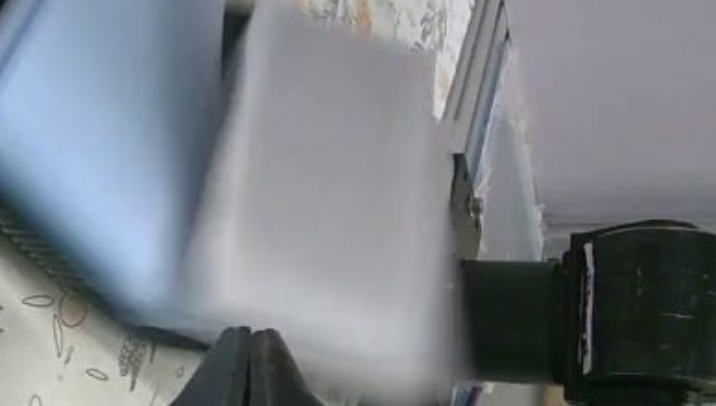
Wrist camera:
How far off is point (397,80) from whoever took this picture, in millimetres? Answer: Around 239 millimeters
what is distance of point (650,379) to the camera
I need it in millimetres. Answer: Around 344 millimeters
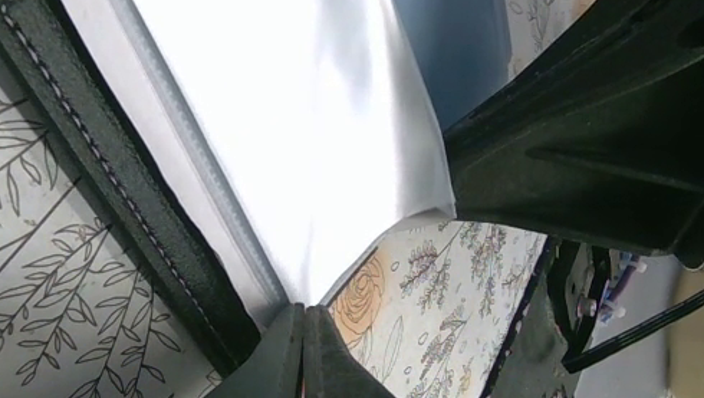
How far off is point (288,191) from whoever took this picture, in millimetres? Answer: Around 140 millimeters
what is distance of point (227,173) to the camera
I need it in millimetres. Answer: Around 125 millimeters
